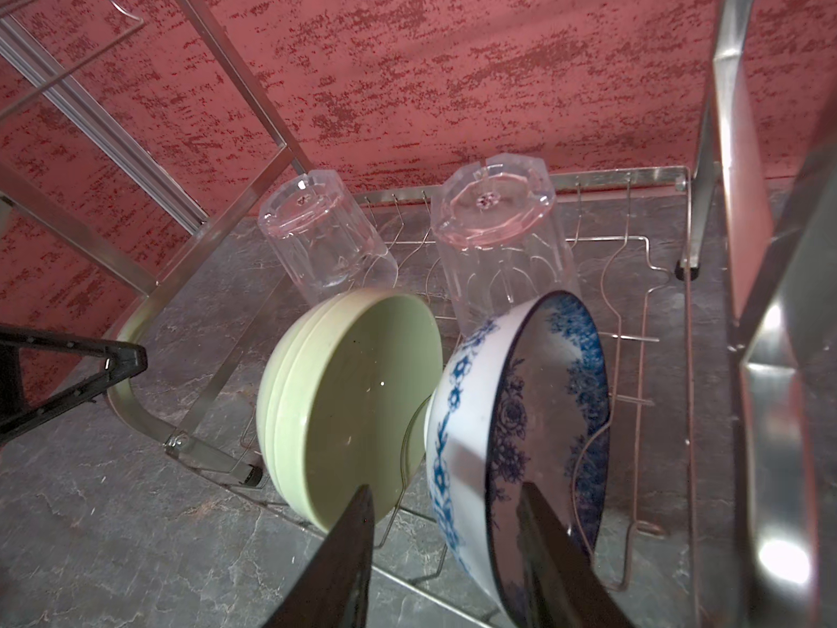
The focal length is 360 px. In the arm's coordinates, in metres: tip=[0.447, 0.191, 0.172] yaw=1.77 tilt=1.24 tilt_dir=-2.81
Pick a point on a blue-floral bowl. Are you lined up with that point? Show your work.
Blue-floral bowl: at (467, 433)
Spot straight below the gripper: (461, 526)
Error right in the picture ≈ 0.007 m
Error up in the picture ≈ 0.021 m
Picture right, in the arm's axes = (cos(yaw), sin(yaw)) = (cos(1.77), sin(1.77)) = (-0.198, 0.980)
Picture up, in the arm's axes = (-sin(yaw), cos(yaw)) = (-0.980, -0.198)
Move = error right * picture right + error up * picture up = 0.007 * (-0.198, 0.980) + 0.021 * (-0.980, -0.198) = (-0.022, 0.003) m
New position = tip + move = (0.447, 0.191) + (-0.022, 0.003) = (0.425, 0.194) m
Length of the move = sqrt((-0.022)^2 + 0.003^2) = 0.022 m
Lined up (within 0.02 m)? 0.022 >= 0.02, so no
